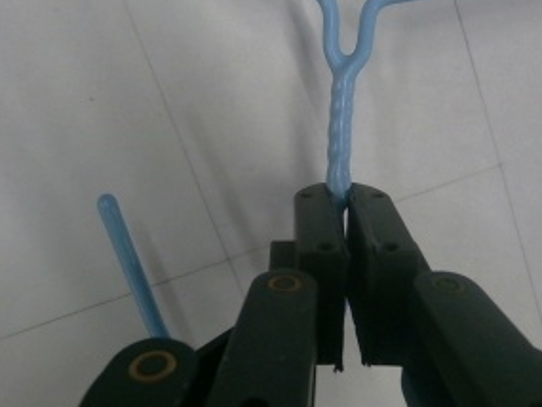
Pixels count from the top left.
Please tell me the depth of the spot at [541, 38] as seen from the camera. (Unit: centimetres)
Approx. 11.8 centimetres
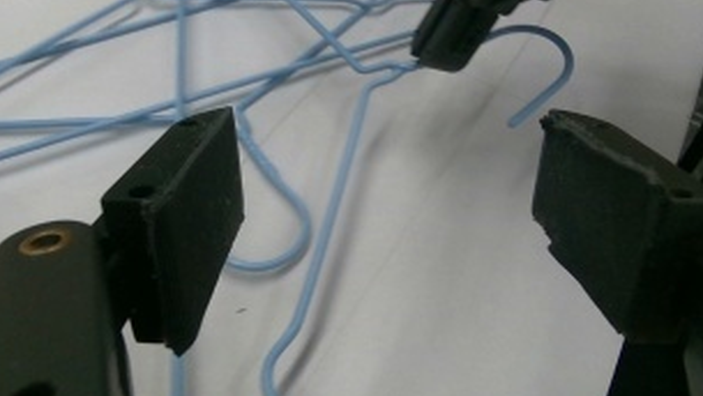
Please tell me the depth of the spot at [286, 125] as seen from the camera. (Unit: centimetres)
Approx. 28.0 centimetres
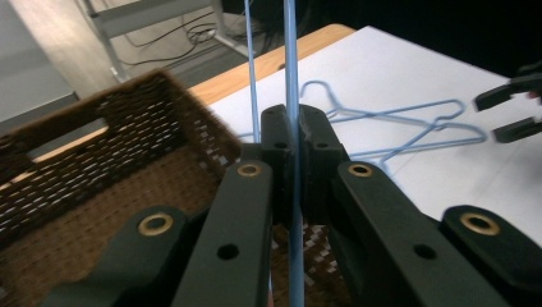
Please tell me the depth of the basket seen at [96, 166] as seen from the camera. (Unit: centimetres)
Approx. 35.7 centimetres
